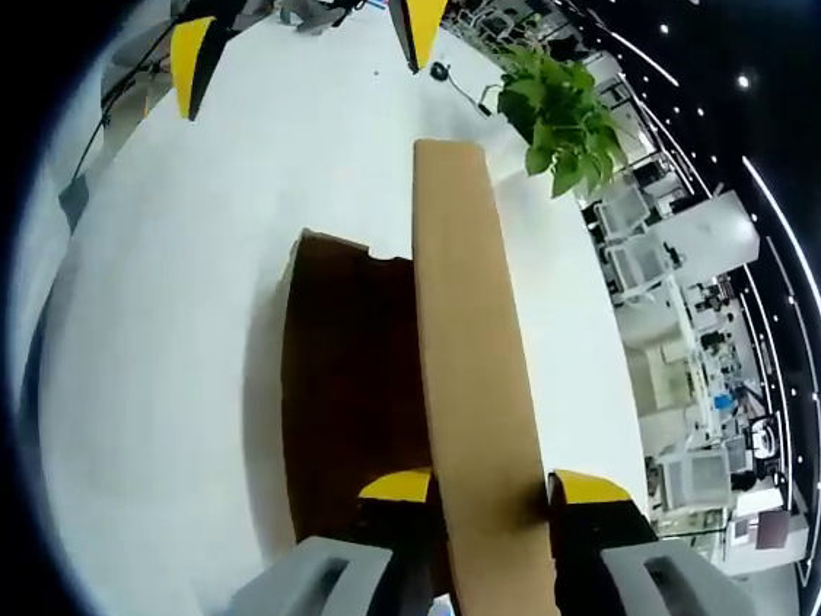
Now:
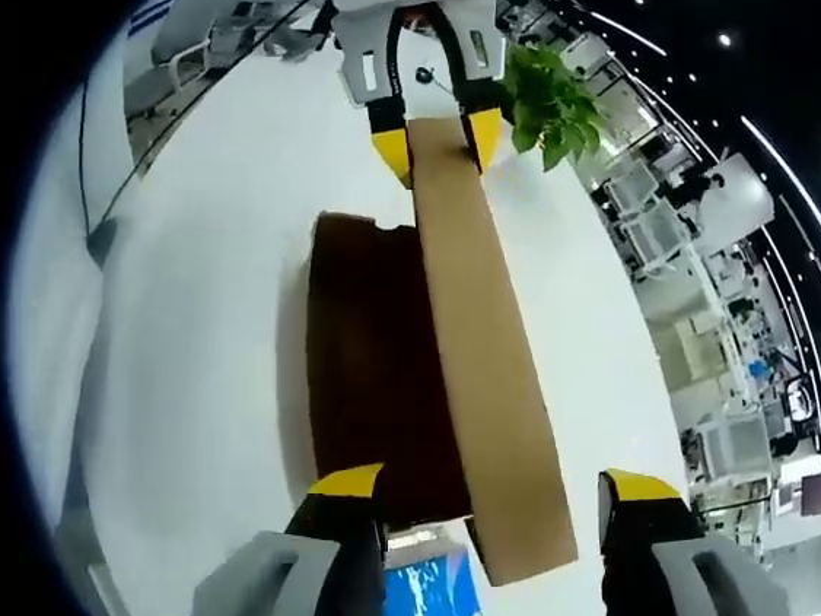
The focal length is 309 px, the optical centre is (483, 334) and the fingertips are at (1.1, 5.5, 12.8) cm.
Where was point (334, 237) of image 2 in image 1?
[319, 260]
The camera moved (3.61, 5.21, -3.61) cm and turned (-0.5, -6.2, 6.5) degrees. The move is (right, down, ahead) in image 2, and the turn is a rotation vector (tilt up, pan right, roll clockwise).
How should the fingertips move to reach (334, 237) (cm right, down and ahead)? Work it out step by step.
Match in image 1: (319, 260)
Lens distortion: too large to triangulate
Depth ~ 25.1 cm
Right of the camera ~ -13.8 cm
Down from the camera ~ -9.0 cm
From the fingertips = (right, down, depth) - fingertips = (-13.8, -9.0, 25.1) - (1.1, 5.5, 12.8) = (-14.9, -14.5, 12.3) cm
Between the fingers? no
